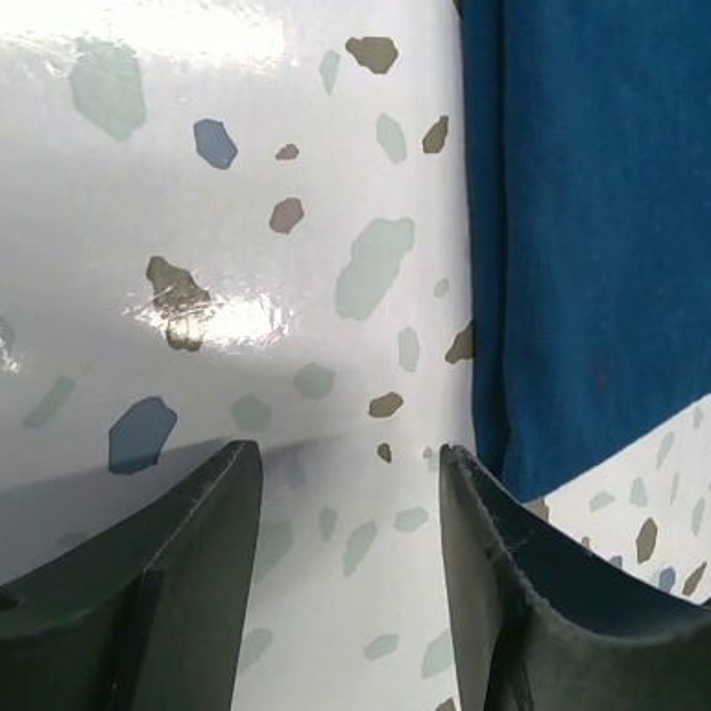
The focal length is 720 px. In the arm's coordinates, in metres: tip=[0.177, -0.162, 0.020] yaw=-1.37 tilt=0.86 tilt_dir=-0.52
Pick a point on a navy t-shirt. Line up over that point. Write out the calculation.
Navy t-shirt: at (671, 148)
Going straight down, the gripper lands at: (303, 433)
Error right in the picture ≈ 0.124 m
Error up in the picture ≈ 0.064 m
Picture right, in the arm's axes = (cos(yaw), sin(yaw)) = (cos(-1.37), sin(-1.37)) = (0.199, -0.980)
Picture up, in the arm's axes = (-sin(yaw), cos(yaw)) = (0.980, 0.199)
Move = error right × picture right + error up × picture up = 0.124 × (0.199, -0.980) + 0.064 × (0.980, 0.199) = (0.087, -0.109) m
Target = tip + move = (0.177, -0.162) + (0.087, -0.109) = (0.264, -0.271) m
Distance to move = √(0.087² + (-0.109)²) = 0.139 m
Lined up to begin with (within 0.02 m)? 0.139 ≥ 0.02, so no
